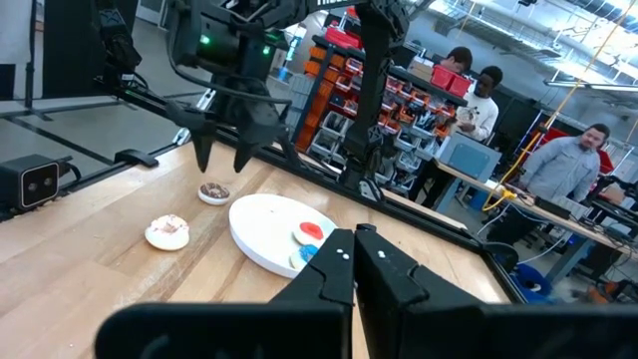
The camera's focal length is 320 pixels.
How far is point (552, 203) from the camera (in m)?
2.231
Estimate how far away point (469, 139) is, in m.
2.095
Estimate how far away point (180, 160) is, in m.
0.586
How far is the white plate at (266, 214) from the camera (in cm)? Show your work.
Real size ~ 11.9 cm
Opposite edges: (234, 202), (299, 245)
Apparent size = sqrt((299 - 234)**2 + (245 - 202)**2) = 78 px
Depth = focal length * real size / apparent size = 320 * 11.9 / 78 = 48.8 cm
